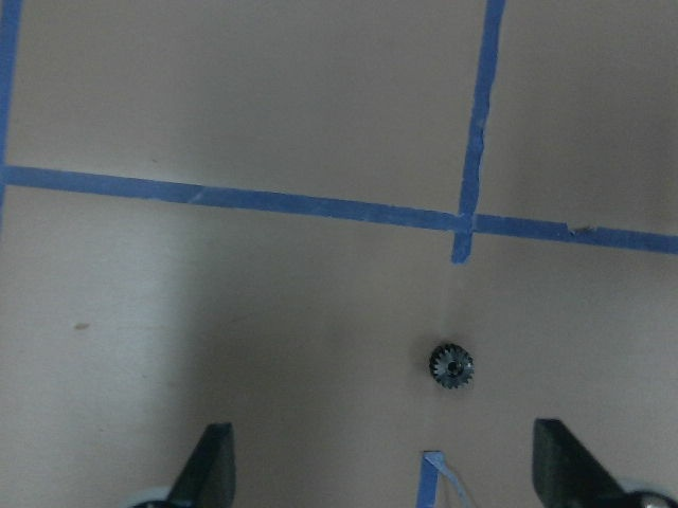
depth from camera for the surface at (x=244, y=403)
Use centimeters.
25.7 cm.
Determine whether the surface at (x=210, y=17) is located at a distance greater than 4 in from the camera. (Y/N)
Y.
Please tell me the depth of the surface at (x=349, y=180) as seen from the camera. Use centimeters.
25.5 cm.
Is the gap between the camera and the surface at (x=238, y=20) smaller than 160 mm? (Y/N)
N.
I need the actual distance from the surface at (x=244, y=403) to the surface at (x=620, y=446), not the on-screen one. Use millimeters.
205 mm.
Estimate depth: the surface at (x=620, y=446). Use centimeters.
26.7 cm.
